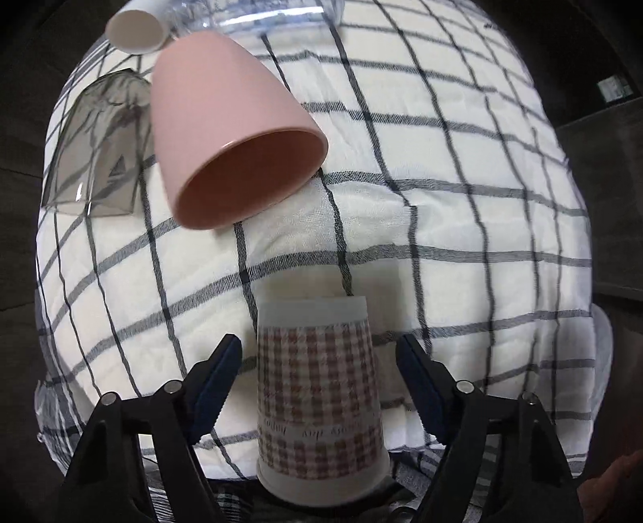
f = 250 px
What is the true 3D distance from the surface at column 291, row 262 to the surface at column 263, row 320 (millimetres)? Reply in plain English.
The surface at column 291, row 262 and the surface at column 263, row 320 sit about 47 millimetres from each other.

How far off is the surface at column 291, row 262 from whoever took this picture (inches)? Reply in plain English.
Along the camera's viewing axis, the surface at column 291, row 262 is 5.5 inches out.

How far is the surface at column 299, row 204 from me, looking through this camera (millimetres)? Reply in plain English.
The surface at column 299, row 204 lies at roughly 137 millimetres from the camera.

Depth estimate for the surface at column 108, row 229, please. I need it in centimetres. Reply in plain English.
Looking through the camera, the surface at column 108, row 229 is about 13.2 centimetres away.

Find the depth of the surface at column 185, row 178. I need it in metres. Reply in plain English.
The camera sees the surface at column 185, row 178 at a depth of 0.069 metres.

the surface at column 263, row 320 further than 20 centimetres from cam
no

